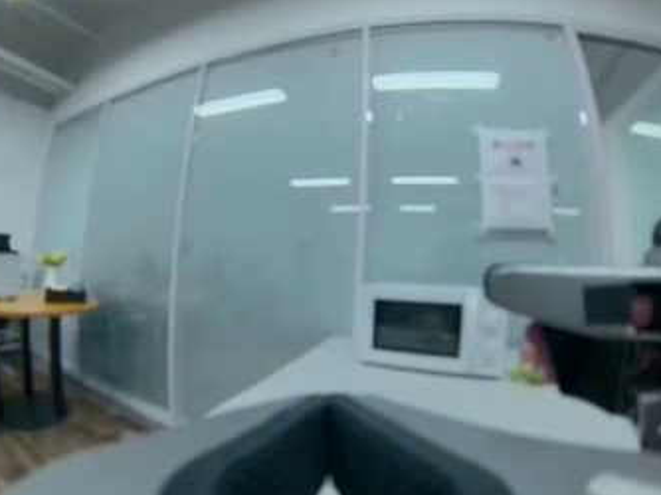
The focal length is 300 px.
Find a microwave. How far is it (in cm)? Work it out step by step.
Position in the image: (424, 325)
Opposite edges: (357, 325), (507, 334)
Span in pixels = sqrt((507 - 357)**2 + (334 - 325)**2) = 150 px
Actual span ~ 42.8 cm
Depth = focal length * actual span / span in pixels = 300 * 42.8 / 150 = 85.6 cm
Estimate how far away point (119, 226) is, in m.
1.789
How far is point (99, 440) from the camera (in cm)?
124.7
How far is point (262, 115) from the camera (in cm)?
151.7
